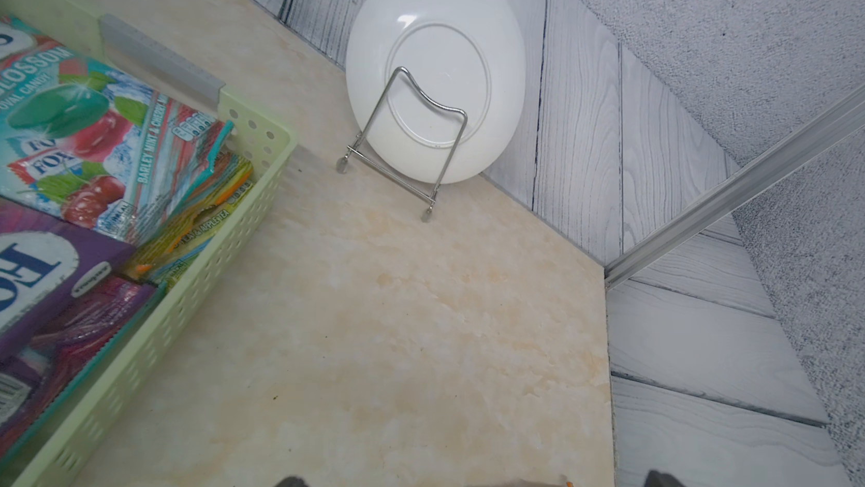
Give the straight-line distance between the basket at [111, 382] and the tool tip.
The straight-line distance between the gripper tips and the basket at [111, 382] is 19.6 centimetres.

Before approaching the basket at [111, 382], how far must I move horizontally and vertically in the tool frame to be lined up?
The in-plane displacement from the gripper axis to the basket at [111, 382] amounts to 18.2 centimetres to the left and 2.8 centimetres down.

